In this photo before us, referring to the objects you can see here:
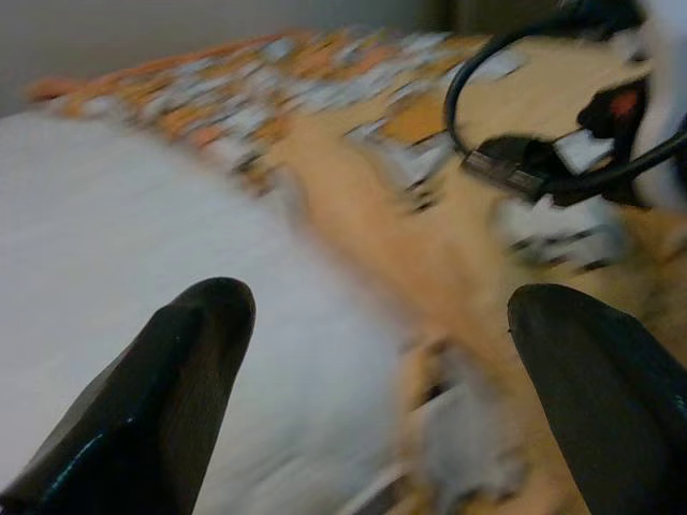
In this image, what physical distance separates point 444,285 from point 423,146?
0.610 feet

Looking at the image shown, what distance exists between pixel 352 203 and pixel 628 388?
0.939ft

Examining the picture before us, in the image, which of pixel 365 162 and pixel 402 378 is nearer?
pixel 402 378

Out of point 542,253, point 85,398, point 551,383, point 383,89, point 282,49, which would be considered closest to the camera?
point 85,398

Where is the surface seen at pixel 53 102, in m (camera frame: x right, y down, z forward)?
(-0.716, -0.386, 1.047)

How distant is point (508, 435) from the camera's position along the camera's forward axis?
9.79 inches

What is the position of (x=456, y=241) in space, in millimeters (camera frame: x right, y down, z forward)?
(73, -13, 299)

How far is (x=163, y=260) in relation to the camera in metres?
0.395

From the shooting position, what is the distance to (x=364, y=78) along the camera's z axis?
75.5 cm

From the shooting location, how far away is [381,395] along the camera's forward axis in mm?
279

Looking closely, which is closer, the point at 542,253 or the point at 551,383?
the point at 551,383

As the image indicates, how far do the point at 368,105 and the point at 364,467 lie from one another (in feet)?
1.626

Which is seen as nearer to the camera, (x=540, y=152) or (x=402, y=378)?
(x=540, y=152)

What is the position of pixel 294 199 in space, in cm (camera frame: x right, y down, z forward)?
(-5.4, -6.2, 43.3)

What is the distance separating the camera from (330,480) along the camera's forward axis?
259mm

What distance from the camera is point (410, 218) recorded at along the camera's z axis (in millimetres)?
316

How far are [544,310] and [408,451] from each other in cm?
21.1

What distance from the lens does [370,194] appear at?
0.341 meters

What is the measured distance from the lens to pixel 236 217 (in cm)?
44.0

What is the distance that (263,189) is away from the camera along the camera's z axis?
477mm

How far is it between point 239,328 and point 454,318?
20.2 centimetres

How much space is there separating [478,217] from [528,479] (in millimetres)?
171

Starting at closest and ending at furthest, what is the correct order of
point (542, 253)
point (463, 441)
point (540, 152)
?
point (540, 152), point (463, 441), point (542, 253)
